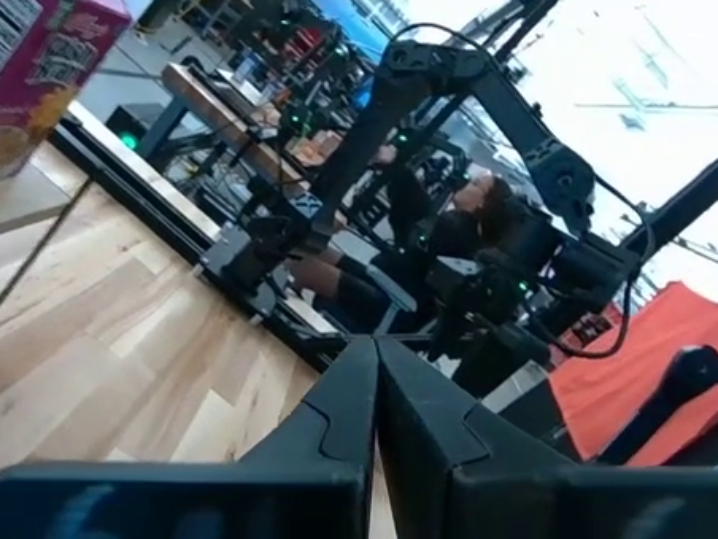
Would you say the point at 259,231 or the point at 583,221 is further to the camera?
the point at 259,231

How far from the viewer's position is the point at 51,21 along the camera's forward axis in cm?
22.2

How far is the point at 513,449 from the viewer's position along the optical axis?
6.3cm

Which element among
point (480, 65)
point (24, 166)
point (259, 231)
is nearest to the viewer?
point (24, 166)

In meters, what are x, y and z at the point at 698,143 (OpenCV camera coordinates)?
(2.631, -0.975, 4.122)

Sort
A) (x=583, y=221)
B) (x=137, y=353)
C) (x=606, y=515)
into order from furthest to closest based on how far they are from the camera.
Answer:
1. (x=583, y=221)
2. (x=137, y=353)
3. (x=606, y=515)

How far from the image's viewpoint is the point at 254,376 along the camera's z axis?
0.63m

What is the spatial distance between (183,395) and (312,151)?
1749 millimetres

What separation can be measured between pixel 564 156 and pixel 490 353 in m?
0.23

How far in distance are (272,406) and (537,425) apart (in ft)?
11.21

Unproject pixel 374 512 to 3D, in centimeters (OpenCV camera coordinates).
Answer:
(1.7, 28.3, 59.7)

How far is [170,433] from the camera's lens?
1.493 ft

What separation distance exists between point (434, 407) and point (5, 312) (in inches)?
18.09

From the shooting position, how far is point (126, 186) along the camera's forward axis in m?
0.71

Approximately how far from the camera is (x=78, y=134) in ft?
2.38

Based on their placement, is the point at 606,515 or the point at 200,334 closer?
the point at 606,515

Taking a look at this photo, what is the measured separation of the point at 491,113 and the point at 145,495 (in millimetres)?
640

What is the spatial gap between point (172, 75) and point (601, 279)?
1541 millimetres

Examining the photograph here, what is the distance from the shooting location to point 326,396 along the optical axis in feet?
0.25

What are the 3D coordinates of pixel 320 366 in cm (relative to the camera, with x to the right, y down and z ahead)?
(-5.9, 14.5, 76.7)

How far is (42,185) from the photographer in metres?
0.32

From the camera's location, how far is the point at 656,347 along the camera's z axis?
344.1cm
